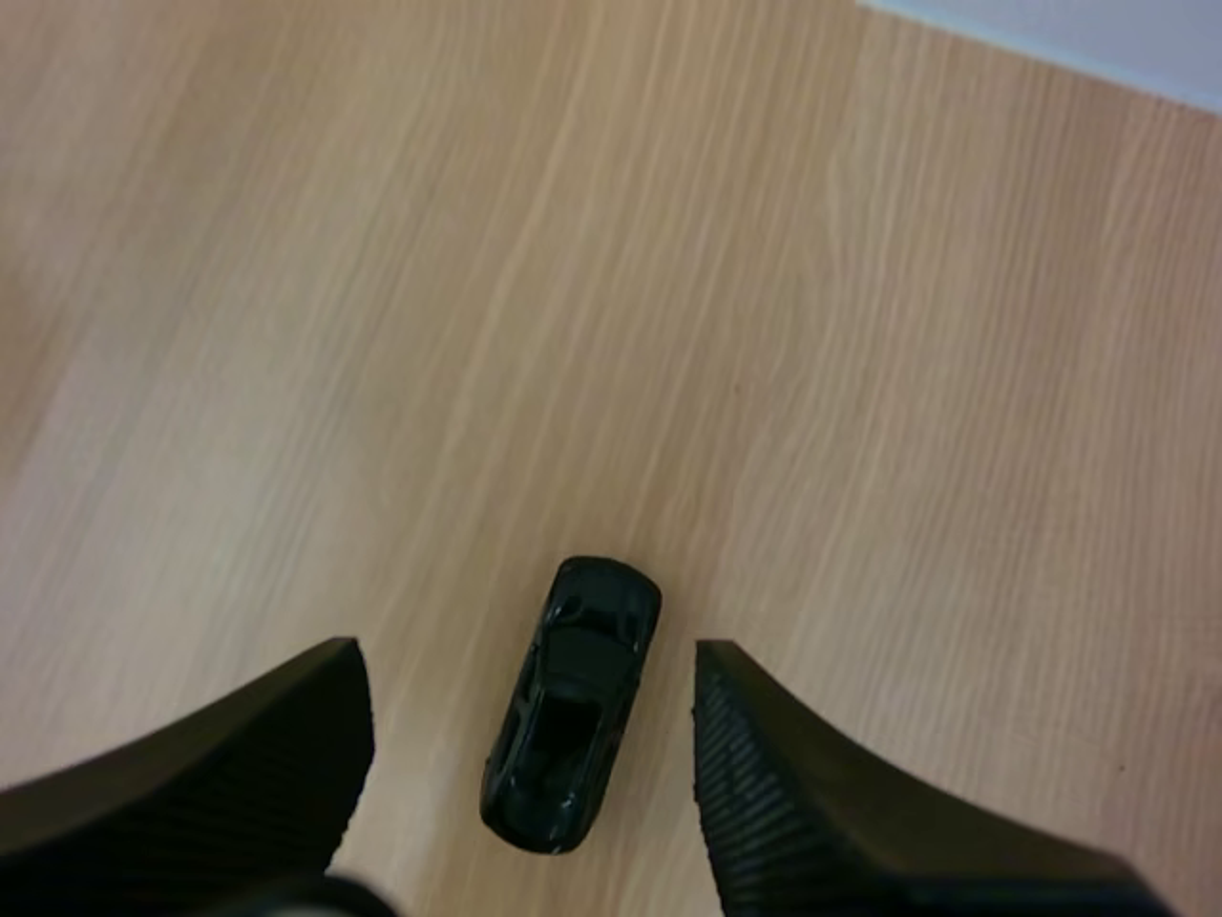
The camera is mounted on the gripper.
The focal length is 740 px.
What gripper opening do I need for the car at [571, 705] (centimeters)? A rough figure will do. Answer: 3 centimeters.
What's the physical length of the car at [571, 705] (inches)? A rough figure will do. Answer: 3 inches.
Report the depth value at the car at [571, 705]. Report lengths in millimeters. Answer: 166 millimeters.
